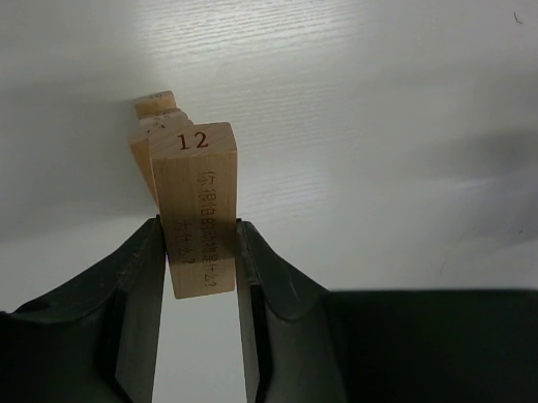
If the tan wood block at [157, 102] were nudged away from the picture's centre line, which way would it travel, left or right?
left

Which half of the picture would contain the tan wood block at [157, 102], left or right, after a flip that keeps the top and bottom edges where they are?
right

